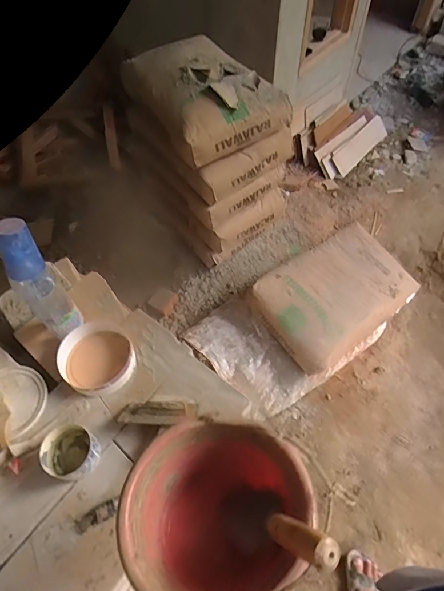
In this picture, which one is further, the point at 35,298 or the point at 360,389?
the point at 360,389

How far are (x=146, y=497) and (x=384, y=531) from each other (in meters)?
0.968

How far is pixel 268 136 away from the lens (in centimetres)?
130.0

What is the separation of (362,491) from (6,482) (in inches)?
40.78

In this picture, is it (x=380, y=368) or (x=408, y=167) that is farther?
(x=408, y=167)

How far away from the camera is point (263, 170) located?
1.413 meters

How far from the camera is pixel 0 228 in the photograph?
746 millimetres

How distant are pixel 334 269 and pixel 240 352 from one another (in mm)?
466

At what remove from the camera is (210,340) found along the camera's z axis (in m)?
1.466

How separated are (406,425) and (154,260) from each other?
4.092ft

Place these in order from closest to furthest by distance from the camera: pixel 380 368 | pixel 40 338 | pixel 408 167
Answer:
pixel 40 338 → pixel 380 368 → pixel 408 167

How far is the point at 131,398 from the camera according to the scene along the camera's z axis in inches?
37.57

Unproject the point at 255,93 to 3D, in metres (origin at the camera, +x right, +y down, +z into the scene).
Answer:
(0.106, -0.647, 1.242)

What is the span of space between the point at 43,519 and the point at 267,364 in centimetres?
82.0

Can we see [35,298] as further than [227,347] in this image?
No

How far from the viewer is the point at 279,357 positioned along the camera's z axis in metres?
1.398

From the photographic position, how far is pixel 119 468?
0.872 meters

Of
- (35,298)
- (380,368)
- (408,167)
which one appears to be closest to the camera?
(35,298)

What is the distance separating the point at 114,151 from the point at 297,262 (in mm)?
1515

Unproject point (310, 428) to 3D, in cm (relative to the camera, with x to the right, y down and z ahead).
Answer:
(31.7, 48.0, 139.4)

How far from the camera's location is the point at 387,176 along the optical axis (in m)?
2.325

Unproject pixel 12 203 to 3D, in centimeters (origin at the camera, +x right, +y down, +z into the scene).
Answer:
(-123.3, -54.1, 227.5)

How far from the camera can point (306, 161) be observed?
2329 mm
